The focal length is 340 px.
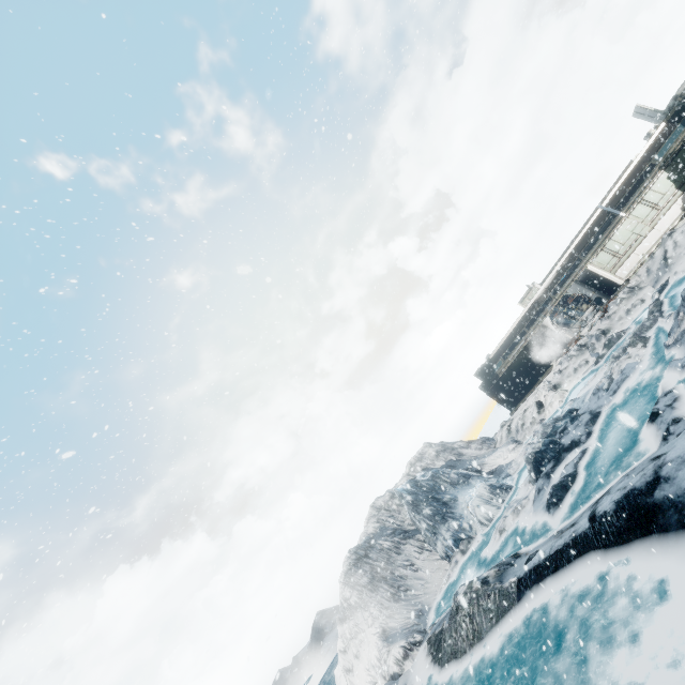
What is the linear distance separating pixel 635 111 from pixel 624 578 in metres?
36.1

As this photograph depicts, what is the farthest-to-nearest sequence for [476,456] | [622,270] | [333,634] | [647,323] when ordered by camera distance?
[333,634] → [476,456] → [622,270] → [647,323]

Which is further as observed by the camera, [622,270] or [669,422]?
[622,270]

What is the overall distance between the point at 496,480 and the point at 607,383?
34.6 ft

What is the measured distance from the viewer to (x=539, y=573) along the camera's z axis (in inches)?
437

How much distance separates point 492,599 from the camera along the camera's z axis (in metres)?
12.2

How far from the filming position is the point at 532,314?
3153 cm

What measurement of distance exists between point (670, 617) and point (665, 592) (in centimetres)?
56

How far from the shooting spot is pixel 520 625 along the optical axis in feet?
35.0

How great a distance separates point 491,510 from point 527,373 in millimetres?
15540

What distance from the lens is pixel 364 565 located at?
76.7ft

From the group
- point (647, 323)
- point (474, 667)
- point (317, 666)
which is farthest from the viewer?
point (317, 666)

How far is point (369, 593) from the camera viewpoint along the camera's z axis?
21.3 m

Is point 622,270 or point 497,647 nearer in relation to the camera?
point 497,647

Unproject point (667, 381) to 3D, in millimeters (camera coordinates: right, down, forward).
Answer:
(11826, 1422, 12469)

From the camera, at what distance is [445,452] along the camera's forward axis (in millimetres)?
31359

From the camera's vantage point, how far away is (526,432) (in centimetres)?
2581

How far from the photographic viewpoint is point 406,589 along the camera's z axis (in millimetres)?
21219

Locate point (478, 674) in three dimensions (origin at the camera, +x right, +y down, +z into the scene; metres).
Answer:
(4.38, 10.67, 11.00)

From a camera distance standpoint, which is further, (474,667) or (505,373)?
(505,373)

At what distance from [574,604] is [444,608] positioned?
35.3 ft

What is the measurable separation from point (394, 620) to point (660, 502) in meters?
16.7

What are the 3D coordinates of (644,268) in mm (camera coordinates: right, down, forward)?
(21174, -5209, 23984)
